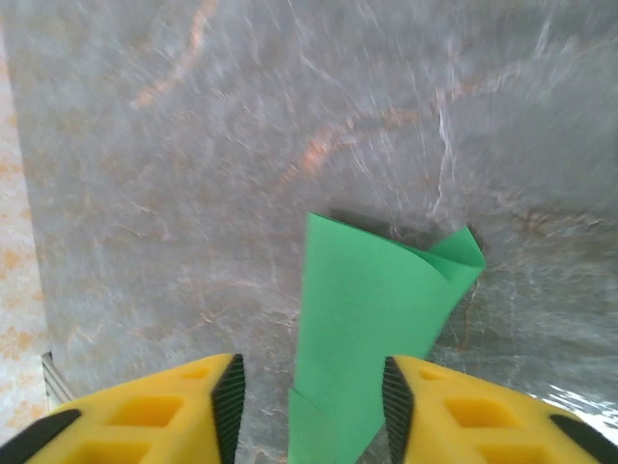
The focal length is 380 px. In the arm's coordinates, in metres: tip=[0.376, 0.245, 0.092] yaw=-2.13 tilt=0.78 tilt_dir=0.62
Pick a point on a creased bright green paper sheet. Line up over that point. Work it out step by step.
Creased bright green paper sheet: at (380, 297)
Where the gripper would land: (426, 302)
Offset right in the image ≈ -0.018 m
Offset up in the image ≈ -0.002 m
Image right, in the arm's axes = (cos(yaw), sin(yaw)) = (cos(-2.13), sin(-2.13)) = (-0.531, -0.848)
Image up, in the arm's axes = (-sin(yaw), cos(yaw)) = (0.848, -0.531)
Move = offset right × image right + offset up × image up = -0.018 × (-0.531, -0.848) + (-0.002) × (0.848, -0.531) = (0.008, 0.016) m
Target = tip + move = (0.376, 0.245) + (0.008, 0.016) = (0.384, 0.261) m
Distance to move = √(0.008² + 0.016²) = 0.018 m
Lined up before the move (within 0.02 m)? 0.018 < 0.02, so yes
